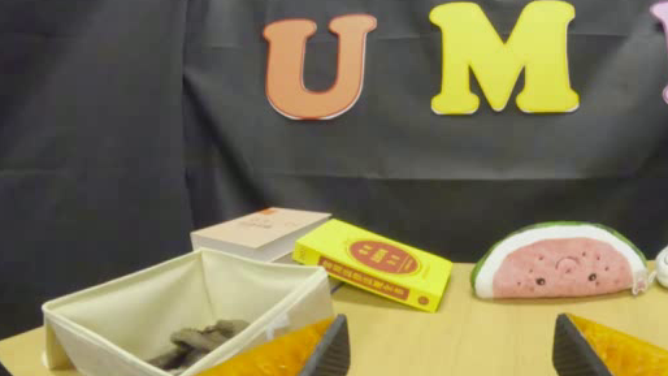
Range to the surface at (213, 178)? [inches]
49.3 inches
How much more distant from the viewpoint is the surface at (545, 202) than the soft fabric box at (139, 315)? [inches]
16.5 inches
Camera distance of the surface at (178, 163)? [inches]
48.5 inches
